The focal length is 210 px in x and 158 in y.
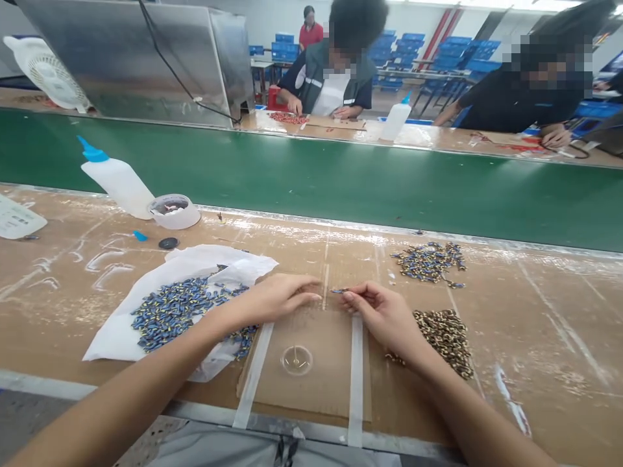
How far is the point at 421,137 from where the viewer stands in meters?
0.993

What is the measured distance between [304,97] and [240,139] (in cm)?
52.4

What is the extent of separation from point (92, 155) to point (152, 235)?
20.1 cm

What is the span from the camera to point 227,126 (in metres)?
0.855

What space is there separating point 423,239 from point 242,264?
1.287ft

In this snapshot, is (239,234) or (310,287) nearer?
(310,287)

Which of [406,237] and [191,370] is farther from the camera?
[406,237]

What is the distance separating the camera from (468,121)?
1.340m

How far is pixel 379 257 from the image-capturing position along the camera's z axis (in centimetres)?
42.6

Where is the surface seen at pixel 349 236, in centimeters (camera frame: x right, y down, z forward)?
(8.3, 1.0, 46.0)

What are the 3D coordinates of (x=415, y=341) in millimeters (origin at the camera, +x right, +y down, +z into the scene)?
(119, 165, 245)

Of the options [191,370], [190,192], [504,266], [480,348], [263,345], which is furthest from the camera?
[190,192]

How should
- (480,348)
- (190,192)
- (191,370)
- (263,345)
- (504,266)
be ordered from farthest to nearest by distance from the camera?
(190,192) > (504,266) > (480,348) > (263,345) > (191,370)

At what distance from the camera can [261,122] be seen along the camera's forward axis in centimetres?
238.9

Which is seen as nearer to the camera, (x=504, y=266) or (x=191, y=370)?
(x=191, y=370)

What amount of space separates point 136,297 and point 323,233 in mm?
358

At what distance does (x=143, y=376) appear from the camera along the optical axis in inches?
7.36

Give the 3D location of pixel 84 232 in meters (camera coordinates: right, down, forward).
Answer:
(-0.469, -0.003, 0.392)

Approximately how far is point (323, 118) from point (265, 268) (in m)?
1.089

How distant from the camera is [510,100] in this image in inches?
42.23

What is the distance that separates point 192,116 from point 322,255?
0.976 meters

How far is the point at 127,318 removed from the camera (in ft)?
0.917

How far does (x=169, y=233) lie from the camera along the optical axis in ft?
1.353
